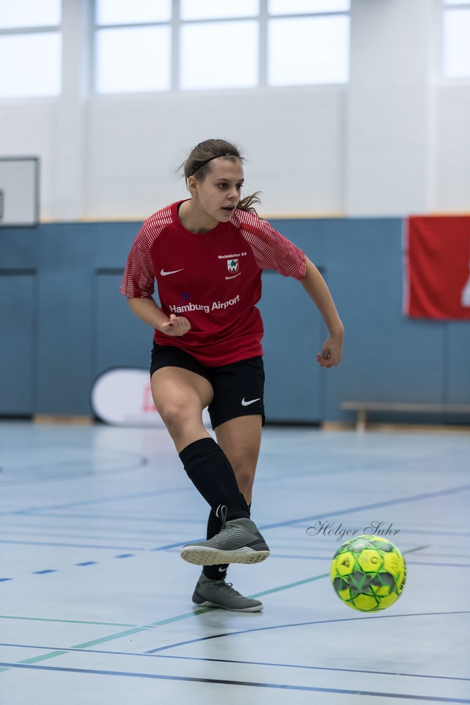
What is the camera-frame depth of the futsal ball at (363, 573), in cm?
340.4
